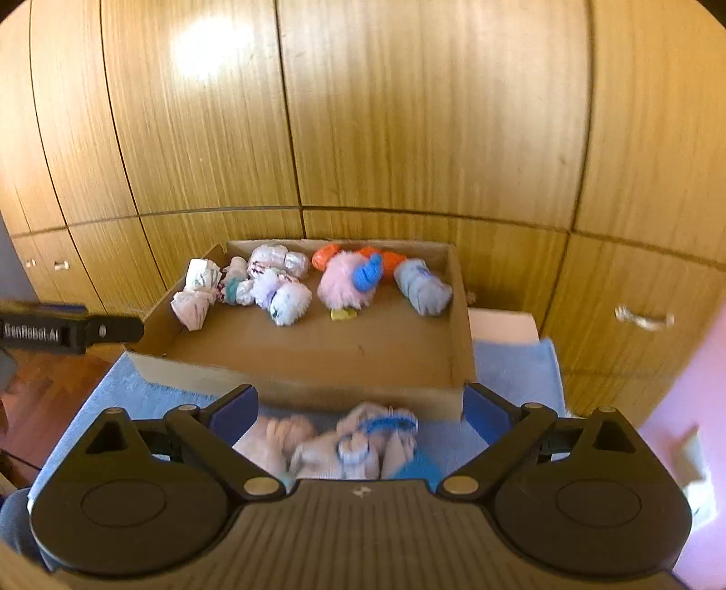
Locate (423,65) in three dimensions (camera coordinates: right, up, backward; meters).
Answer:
(0.058, 0.237, -0.262)

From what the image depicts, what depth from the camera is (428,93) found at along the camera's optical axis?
0.28m

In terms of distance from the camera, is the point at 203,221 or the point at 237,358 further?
the point at 203,221

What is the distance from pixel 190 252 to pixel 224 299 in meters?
0.21

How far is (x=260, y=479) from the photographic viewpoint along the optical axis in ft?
0.19

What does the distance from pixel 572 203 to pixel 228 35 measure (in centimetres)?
43.3

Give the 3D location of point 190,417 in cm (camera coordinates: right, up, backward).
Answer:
(-4.7, -2.9, -7.9)

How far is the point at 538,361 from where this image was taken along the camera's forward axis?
0.27 m

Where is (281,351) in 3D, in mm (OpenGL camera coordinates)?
(-76, -38, -303)

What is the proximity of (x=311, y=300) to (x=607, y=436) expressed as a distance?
0.31 meters

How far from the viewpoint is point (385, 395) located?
22.9 centimetres

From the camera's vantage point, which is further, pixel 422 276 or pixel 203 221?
pixel 203 221

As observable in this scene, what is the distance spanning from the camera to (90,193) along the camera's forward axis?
1.574ft

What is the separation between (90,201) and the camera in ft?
1.62

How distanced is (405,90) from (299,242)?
221mm

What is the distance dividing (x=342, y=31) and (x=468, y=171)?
0.657ft

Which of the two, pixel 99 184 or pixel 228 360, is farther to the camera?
pixel 99 184

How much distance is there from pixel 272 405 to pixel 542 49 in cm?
40.6

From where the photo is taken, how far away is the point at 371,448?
7.60 inches

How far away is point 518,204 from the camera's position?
1.071 ft

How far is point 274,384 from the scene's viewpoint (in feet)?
0.79
